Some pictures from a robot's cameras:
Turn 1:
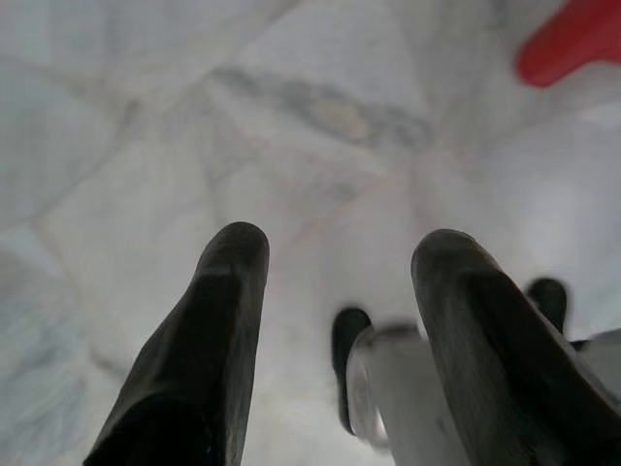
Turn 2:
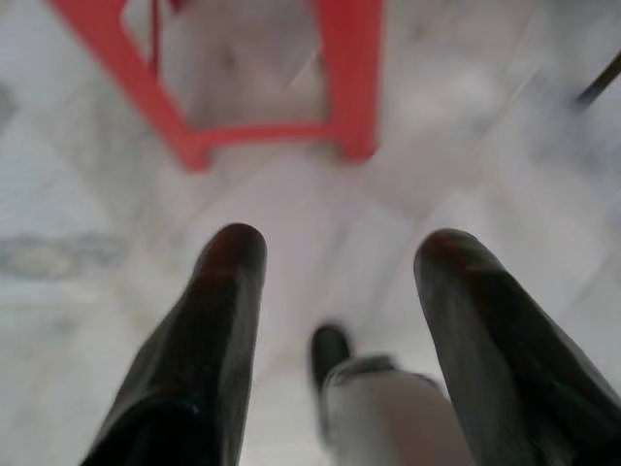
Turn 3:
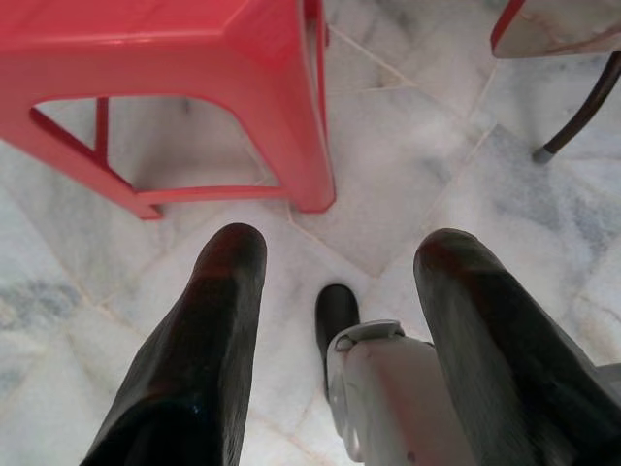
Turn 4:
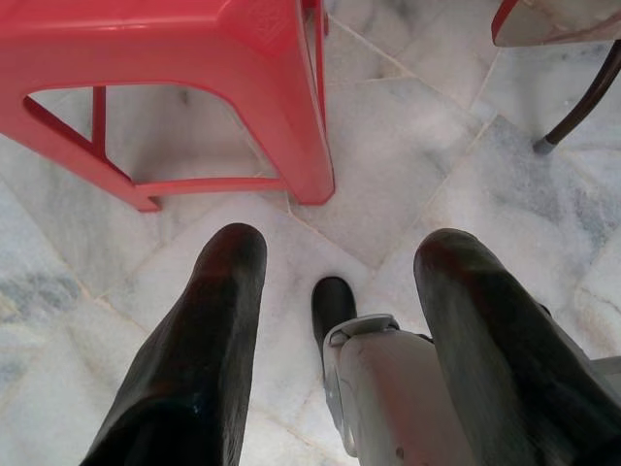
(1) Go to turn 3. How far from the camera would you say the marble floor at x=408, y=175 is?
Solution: 65.6 centimeters
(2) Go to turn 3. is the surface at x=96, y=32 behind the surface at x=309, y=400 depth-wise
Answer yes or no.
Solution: no
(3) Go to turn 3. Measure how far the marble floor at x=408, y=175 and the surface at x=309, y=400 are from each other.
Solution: 39.7 centimeters
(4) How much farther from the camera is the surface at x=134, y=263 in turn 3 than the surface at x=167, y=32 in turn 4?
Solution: 44.0 centimeters
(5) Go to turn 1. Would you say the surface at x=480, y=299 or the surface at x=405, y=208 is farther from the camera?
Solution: the surface at x=405, y=208
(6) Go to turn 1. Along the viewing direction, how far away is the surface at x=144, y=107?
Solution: 68.1 centimeters
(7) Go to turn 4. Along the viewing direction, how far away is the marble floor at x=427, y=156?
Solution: 65.3 centimeters
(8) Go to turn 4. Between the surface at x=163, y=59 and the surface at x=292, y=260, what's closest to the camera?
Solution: the surface at x=163, y=59
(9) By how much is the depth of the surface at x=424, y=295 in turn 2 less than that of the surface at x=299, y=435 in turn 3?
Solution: 51.9 centimeters
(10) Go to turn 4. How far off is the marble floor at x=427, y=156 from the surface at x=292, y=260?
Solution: 28.1 centimeters
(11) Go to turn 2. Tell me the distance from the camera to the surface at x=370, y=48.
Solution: 36.2 centimeters
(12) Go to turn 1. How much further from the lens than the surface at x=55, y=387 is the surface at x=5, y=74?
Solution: 11.1 centimeters
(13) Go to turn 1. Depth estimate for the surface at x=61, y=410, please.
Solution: 68.9 centimeters
